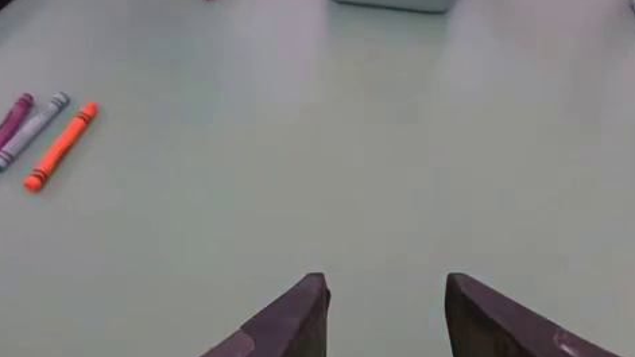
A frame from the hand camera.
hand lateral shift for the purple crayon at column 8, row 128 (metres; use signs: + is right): -0.247
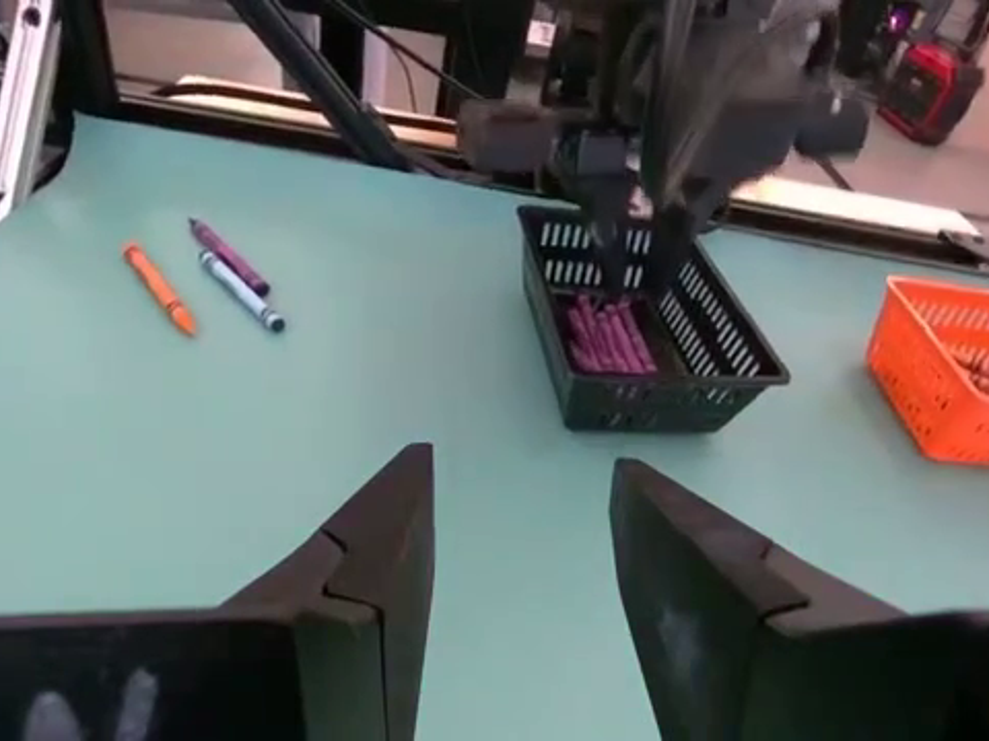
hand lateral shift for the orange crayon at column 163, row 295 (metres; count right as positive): -0.177
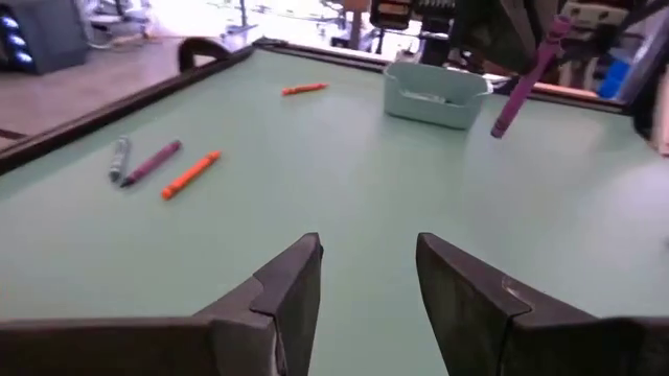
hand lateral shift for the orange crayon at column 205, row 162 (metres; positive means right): -0.141
